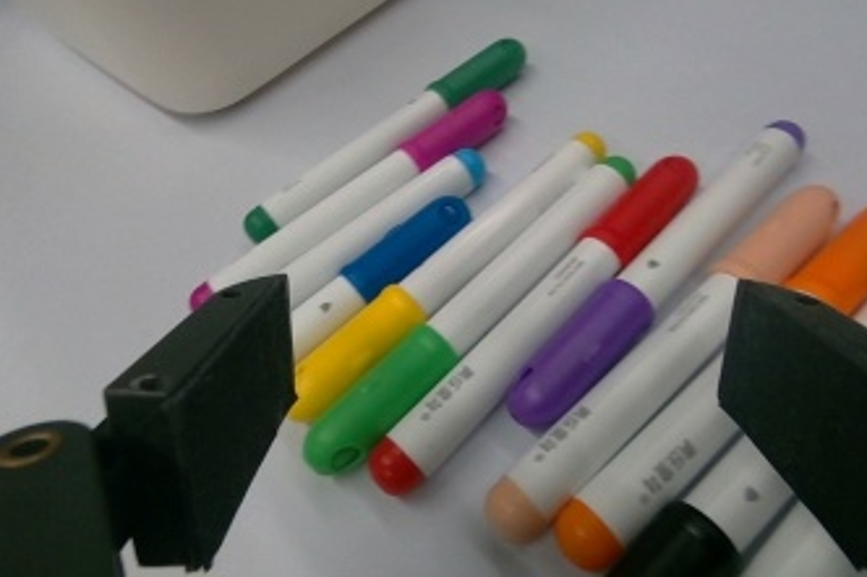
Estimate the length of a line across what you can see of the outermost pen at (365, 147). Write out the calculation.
Real size ≈ 13.5 cm
Opposite edges: (243, 226), (523, 48)
Apparent size = √((523 − 243)² + (226 − 48)²) = 332 px
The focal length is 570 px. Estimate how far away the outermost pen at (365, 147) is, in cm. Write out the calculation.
Distance from the camera = focal length × real size ÷ apparent size = 570 × 13.5 ÷ 332 = 23.2 cm
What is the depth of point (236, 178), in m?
0.24
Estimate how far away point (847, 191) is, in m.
0.18
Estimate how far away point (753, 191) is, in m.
0.18
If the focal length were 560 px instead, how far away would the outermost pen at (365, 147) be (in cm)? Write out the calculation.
Distance from the camera = focal length × real size ÷ apparent size = 560 × 13.5 ÷ 332 = 22.8 cm
